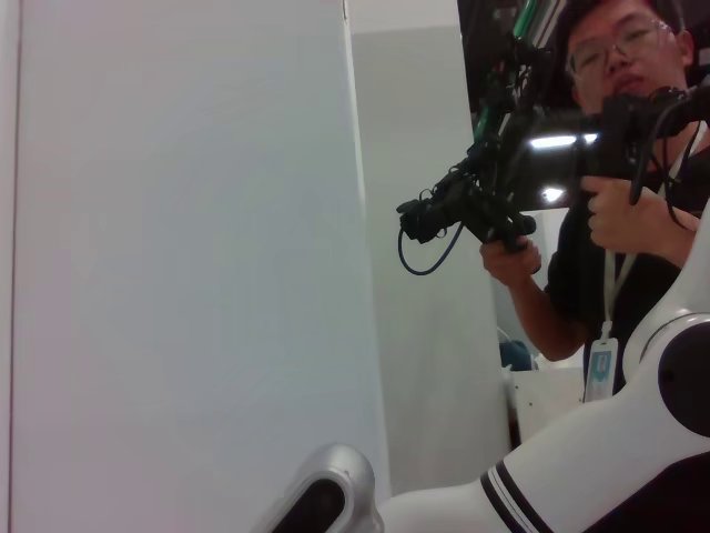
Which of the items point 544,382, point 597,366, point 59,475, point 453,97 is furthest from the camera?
point 453,97

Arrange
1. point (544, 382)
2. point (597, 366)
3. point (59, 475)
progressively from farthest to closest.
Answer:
point (544, 382) → point (597, 366) → point (59, 475)

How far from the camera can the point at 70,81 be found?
79.7cm

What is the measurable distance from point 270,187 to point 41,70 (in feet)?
1.008

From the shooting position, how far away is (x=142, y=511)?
69.5cm

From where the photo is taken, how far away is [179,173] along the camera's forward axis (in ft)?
2.529

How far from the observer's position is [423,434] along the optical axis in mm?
1514

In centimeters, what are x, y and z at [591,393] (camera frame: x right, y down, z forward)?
(34.2, 17.4, 95.3)

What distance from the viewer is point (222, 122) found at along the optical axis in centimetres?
78.1

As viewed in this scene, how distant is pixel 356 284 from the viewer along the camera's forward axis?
739 millimetres

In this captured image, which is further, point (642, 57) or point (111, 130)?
point (642, 57)

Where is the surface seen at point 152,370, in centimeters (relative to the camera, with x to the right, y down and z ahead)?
(-20.8, 10.8, 72.7)

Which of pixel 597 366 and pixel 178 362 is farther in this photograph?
pixel 597 366

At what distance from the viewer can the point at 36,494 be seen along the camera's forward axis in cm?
70.4

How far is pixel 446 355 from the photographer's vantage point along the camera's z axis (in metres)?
1.551

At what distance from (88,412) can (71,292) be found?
132 mm

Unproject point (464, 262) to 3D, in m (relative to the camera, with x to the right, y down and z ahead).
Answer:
(0.275, -0.016, 1.594)

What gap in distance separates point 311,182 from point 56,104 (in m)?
0.312

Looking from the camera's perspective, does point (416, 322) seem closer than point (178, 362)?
No

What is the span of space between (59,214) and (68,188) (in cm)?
3.2

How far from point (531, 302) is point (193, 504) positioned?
1.935 ft

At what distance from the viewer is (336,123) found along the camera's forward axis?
0.777 meters

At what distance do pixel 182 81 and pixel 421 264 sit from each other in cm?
90.5
